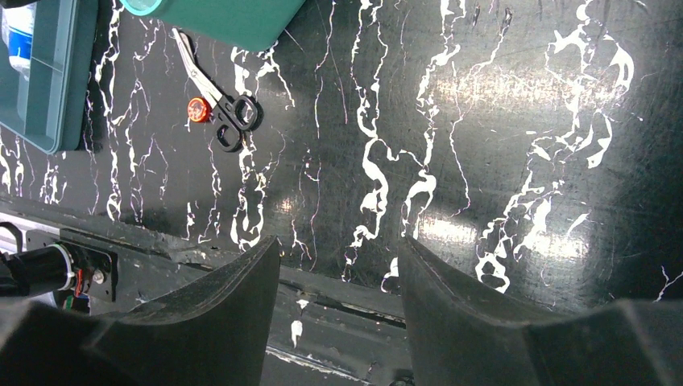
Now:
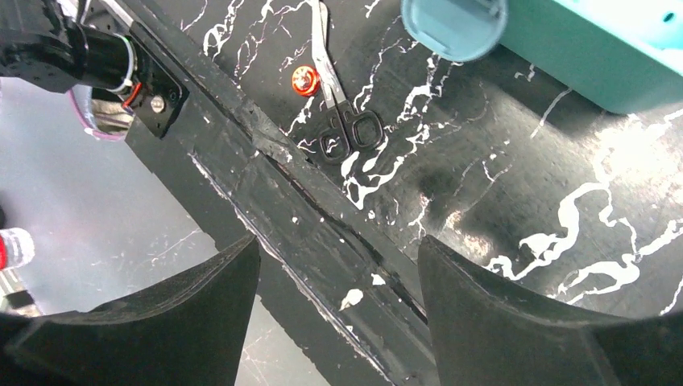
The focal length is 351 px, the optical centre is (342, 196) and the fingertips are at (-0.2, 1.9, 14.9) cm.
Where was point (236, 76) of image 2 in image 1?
[139, 221]
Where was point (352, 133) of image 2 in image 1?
[223, 210]
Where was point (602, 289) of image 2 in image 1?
[425, 204]
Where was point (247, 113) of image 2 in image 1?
[161, 242]
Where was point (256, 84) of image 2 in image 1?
[152, 218]
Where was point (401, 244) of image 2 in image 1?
[296, 264]
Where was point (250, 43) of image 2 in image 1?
[135, 194]
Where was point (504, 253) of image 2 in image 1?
[357, 223]
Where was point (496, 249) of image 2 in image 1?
[351, 224]
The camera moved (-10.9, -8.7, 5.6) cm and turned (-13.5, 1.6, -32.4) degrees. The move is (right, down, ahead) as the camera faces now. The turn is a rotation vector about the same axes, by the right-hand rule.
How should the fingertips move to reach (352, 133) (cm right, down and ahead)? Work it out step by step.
Same point in image 1: (223, 210)
Lens distortion: small
Without the rotation = (223, 210) rotated by (13.5, -1.6, 32.4) degrees = (243, 58)
Shift in x = 243 − 352 = -109 px
Pixels from centre = 243 − 342 = -99 px
Depth = (focal length × move right − pixels from centre × move ahead) / shift = (351 × (-10.9) − (-99) × 5.6) / (-109) = (-3825.9 − (-554.4)) / (-109) = -3271.5 / (-109) = 30.0 cm
Right of the camera = (x − centre x) × depth / focal length = (352 − 342) × 30.0 / 351 = 0.9 cm
Down from the camera = (y − centre y) × depth / focal length = (133 − 196) × 30.0 / 351 = -5.4 cm
From the fingertips = (right, down, depth) − fingertips = (0.9, -5.4, 30.0) − (-0.2, 1.9, 14.9) = (1.1, -7.3, 15.1) cm
Between the fingers? no
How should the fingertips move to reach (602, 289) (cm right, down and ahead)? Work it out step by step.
Same point in image 1: (425, 204)
Lens distortion: small
Without the rotation = (425, 204) rotated by (13.5, -1.6, 32.4) degrees = (421, 166)
Shift in x = 421 − 602 = -181 px
Pixels from centre = 421 − 342 = 79 px
Depth = (focal length × move right − pixels from centre × move ahead) / shift = (351 × (-10.9) − 79 × 5.6) / (-181) = (-3825.9 − 442.4) / (-181) = -4268.3 / (-181) = 23.6 cm
Right of the camera ≈ 17.8 cm
Down from the camera ≈ 6.3 cm
From the fingertips = (right, down, depth) − fingertips = (17.8, 6.3, 23.6) − (-0.2, 1.9, 14.9) = (18.0, 4.4, 8.7) cm
Between the fingers? no
